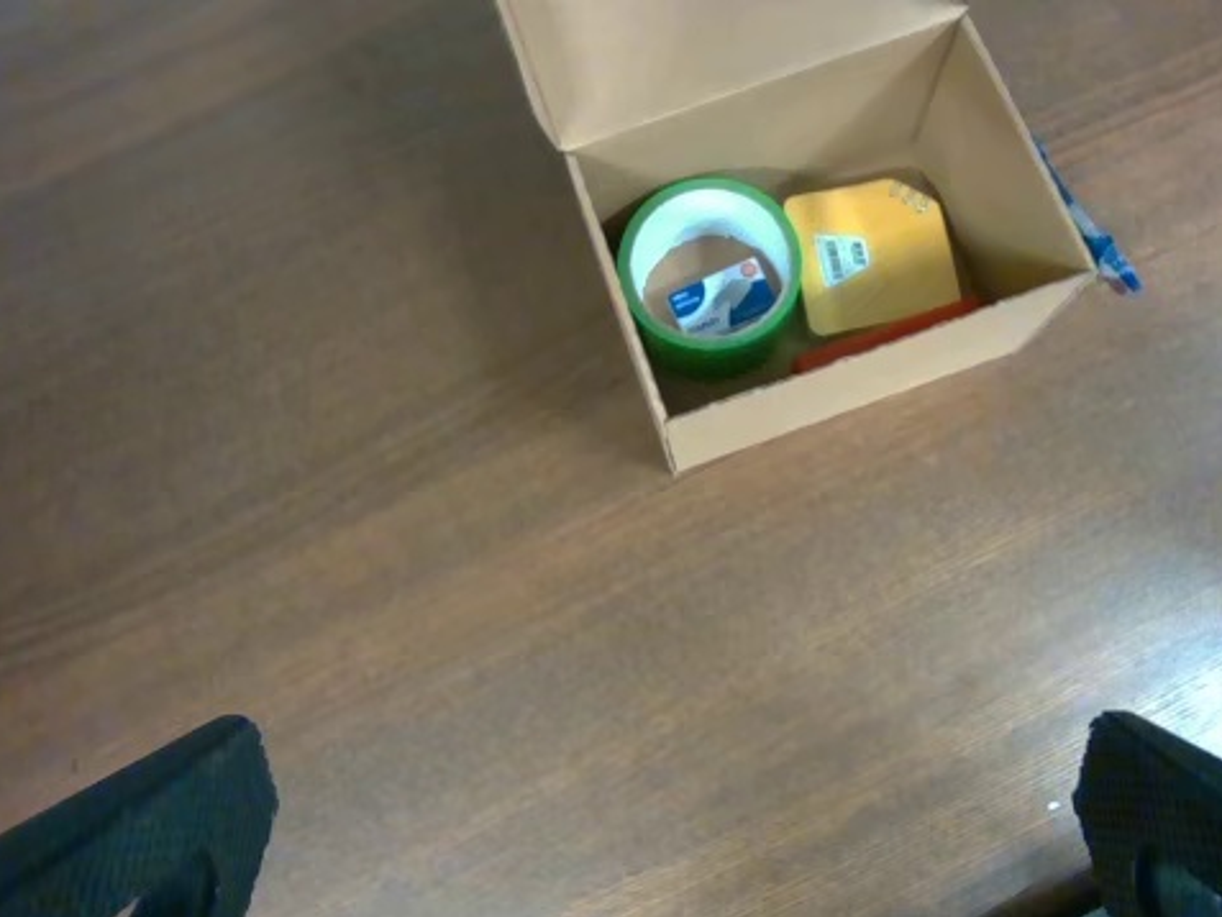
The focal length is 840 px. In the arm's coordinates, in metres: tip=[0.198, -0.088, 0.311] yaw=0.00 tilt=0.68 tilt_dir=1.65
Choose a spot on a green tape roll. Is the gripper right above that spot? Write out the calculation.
Green tape roll: pixel (710, 206)
Going straight down, the gripper lands at: (720, 677)
Error right in the picture ≈ -0.005 m
Error up in the picture ≈ 0.233 m
Picture right, in the arm's axes = (cos(yaw), sin(yaw)) = (cos(0.00), sin(0.00)) = (1.000, 0.000)
Picture up, in the arm's axes = (-sin(yaw), cos(yaw)) = (0.000, 1.000)
Move = error right × picture right + error up × picture up = -0.005 × (1.000, 0.000) + 0.233 × (0.000, 1.000) = (-0.005, 0.233) m
Target = tip + move = (0.198, -0.088) + (-0.005, 0.233) = (0.193, 0.145) m
Length of the move = √((-0.005)² + 0.233²) = 0.233 m
Lined up (within 0.02 m)? 0.233 ≥ 0.02, so no
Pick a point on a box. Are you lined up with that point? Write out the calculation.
Box: pixel (790, 93)
Going straight down, the gripper lands at: (720, 677)
Error right in the picture ≈ 0.032 m
Error up in the picture ≈ 0.260 m
Picture right, in the arm's axes = (cos(yaw), sin(yaw)) = (cos(0.00), sin(0.00)) = (1.000, 0.000)
Picture up, in the arm's axes = (-sin(yaw), cos(yaw)) = (0.000, 1.000)
Move = error right × picture right + error up × picture up = 0.032 × (1.000, 0.000) + 0.260 × (0.000, 1.000) = (0.032, 0.260) m
Target = tip + move = (0.198, -0.088) + (0.032, 0.260) = (0.230, 0.172) m
Length of the move = √(0.032² + 0.260²) = 0.262 m
Lined up (within 0.02 m)? 0.262 ≥ 0.02, so no
